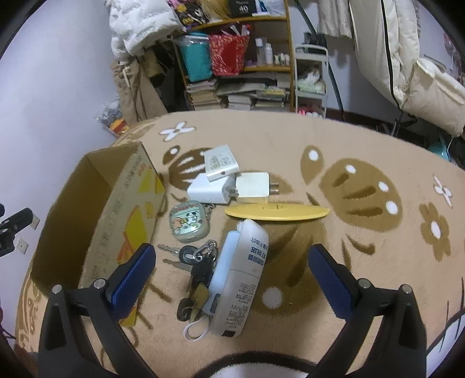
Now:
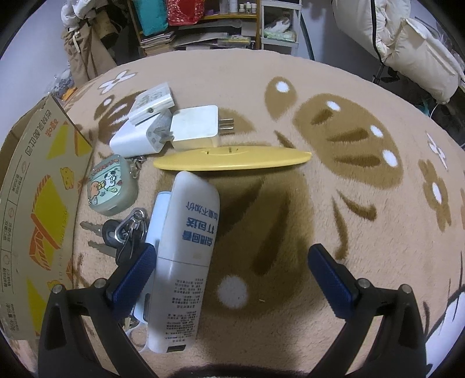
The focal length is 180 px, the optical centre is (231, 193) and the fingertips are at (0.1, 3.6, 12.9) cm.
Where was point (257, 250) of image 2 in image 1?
[290, 271]
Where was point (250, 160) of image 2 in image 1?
[290, 214]
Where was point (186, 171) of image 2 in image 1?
[250, 219]
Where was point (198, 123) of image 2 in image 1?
[256, 185]
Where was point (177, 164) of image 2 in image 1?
[241, 213]
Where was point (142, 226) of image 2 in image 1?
[214, 252]
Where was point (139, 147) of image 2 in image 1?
[214, 198]
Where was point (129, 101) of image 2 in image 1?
[195, 156]
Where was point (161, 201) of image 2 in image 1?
[232, 237]
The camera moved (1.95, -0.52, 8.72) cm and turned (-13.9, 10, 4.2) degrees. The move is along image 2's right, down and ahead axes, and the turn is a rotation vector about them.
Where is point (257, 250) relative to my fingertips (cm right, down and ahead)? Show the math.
Same point in image 1: (290, 271)
Lens distortion: too large to triangulate
Depth by eye: about 13.7 cm
Right of the camera: about 2.0 cm
Down from the camera: about 4.6 cm
From the fingertips = (right, down, depth) - fingertips = (2.0, 4.6, 13.7) - (0.1, 3.6, 12.9) = (1.9, 1.0, 0.8) cm
Would the fingertips close on that exact spot? maybe
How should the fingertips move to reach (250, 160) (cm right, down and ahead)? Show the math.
Same point in image 1: (290, 214)
Lens distortion: small
Without the rotation = (290, 214) rotated by (13.9, -10, -4.2) degrees = (257, 167)
Parallax in x = 257 - 250 = 7 px, too small to triangulate
Depth by eye: about 13.9 cm
Right of the camera = (x - centre x) * depth / focal length = (250 - 231) * 13.9 / 180 = 1.5 cm
Down from the camera = (y - centre y) * depth / focal length = (160 - 193) * 13.9 / 180 = -2.5 cm
From the fingertips = (right, down, depth) - fingertips = (1.5, -2.5, 13.9) - (0.1, 3.6, 12.9) = (1.4, -6.1, 1.0) cm
Would the fingertips close on that exact spot? no
